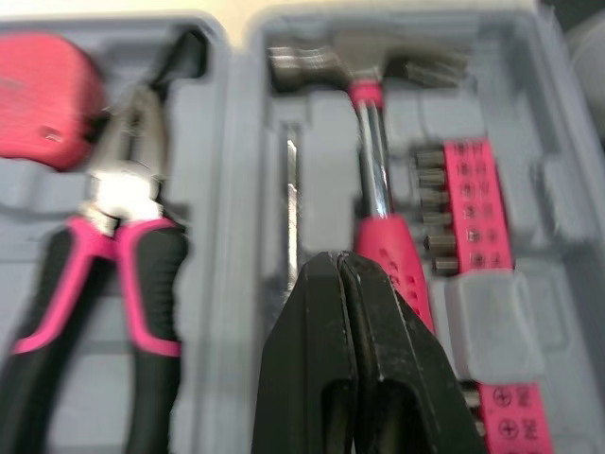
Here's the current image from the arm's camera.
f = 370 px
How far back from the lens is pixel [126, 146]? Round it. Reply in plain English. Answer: From the lens, pixel [126, 146] is about 0.13 m away.
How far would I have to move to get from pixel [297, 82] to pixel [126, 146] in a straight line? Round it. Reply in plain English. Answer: distance from pixel [297, 82] to pixel [126, 146] is roughly 0.07 m
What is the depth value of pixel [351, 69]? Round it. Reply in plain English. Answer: The scene depth at pixel [351, 69] is 0.14 m.
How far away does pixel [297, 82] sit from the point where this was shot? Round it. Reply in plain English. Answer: The z-distance from the camera to pixel [297, 82] is 0.14 m.
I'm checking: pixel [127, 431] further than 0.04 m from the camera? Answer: yes
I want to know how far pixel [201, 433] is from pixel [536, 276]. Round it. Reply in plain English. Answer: A straight line from pixel [201, 433] to pixel [536, 276] would be 0.11 m long.
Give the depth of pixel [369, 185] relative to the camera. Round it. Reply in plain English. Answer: From the viewpoint of this photo, pixel [369, 185] is 0.13 m away.
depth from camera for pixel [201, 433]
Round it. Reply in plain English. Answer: In camera coordinates, pixel [201, 433] has a depth of 0.10 m.
